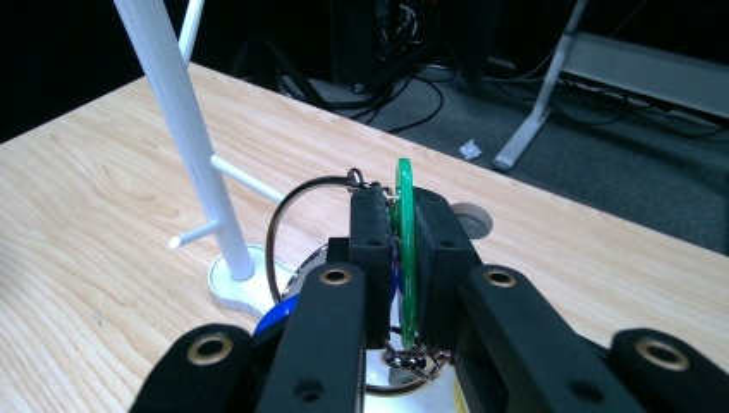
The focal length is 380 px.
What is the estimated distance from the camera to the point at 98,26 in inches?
35.82

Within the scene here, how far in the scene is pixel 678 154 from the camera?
1374 mm

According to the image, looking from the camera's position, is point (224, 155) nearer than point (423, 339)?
No

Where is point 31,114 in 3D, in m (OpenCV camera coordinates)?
(-0.764, -0.211, 0.854)

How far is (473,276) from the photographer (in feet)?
0.240

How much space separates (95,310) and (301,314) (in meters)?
0.340

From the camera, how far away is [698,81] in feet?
3.718

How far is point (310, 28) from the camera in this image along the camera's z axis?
1583mm

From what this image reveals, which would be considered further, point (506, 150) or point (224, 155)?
point (506, 150)

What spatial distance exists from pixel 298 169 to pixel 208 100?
212 mm

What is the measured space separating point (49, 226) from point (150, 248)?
0.123 metres

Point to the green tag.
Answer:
(404, 226)

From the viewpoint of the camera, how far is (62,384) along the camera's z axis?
0.274 meters

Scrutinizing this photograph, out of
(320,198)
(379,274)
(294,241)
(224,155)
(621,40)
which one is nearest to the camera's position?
(379,274)

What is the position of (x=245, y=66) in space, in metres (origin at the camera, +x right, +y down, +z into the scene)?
(-0.470, -0.553, 1.474)

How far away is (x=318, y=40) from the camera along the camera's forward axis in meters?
1.639

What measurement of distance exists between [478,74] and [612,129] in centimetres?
57.2

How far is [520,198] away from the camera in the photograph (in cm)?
39.2
